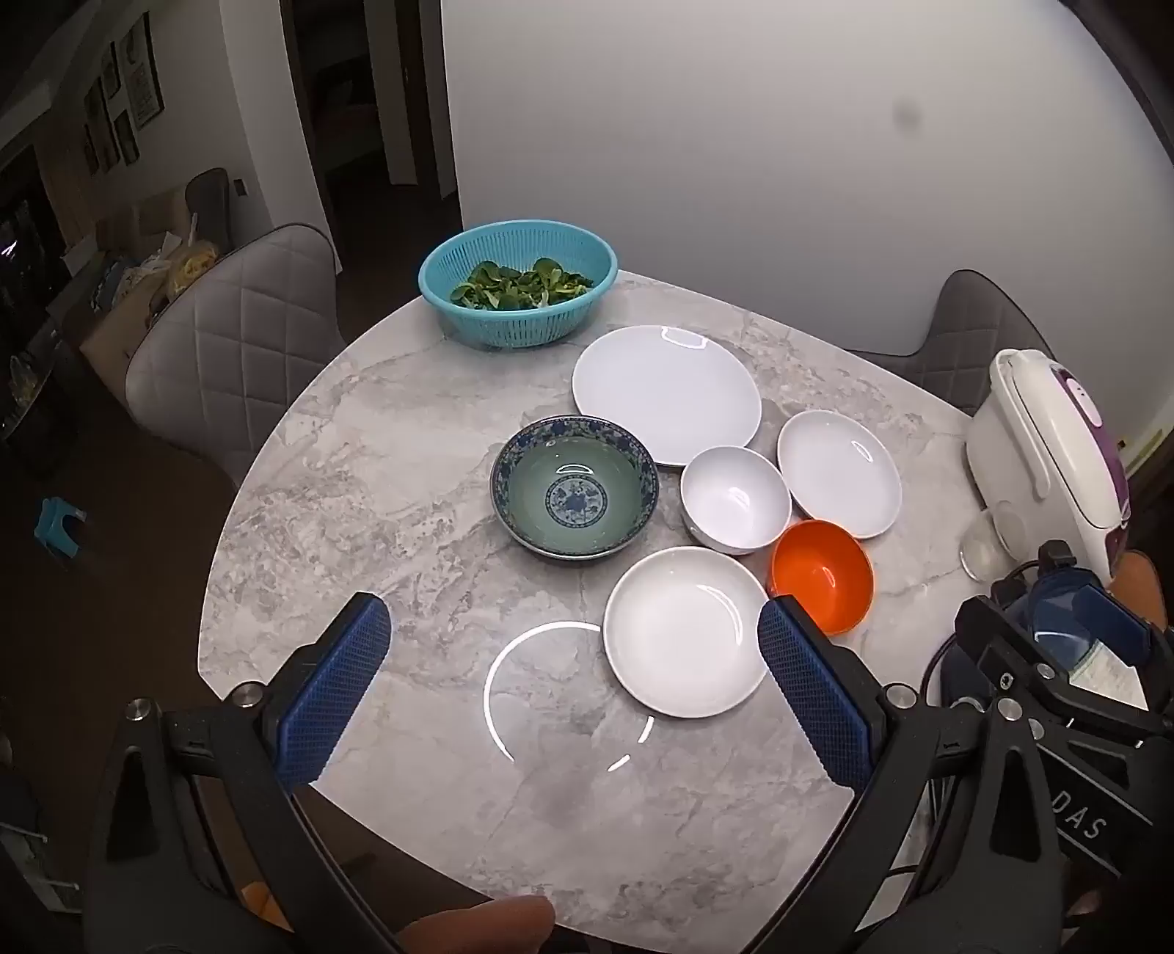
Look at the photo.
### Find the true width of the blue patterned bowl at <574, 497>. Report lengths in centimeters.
around 14.9 centimeters

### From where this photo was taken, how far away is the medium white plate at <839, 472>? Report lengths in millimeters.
around 470 millimeters

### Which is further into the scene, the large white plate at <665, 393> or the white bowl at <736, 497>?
the large white plate

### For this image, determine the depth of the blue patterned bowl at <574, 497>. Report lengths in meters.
around 0.438 meters

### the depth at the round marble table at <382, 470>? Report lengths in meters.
around 0.462 meters

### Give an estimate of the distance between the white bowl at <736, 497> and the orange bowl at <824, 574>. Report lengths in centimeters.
around 12.1 centimeters

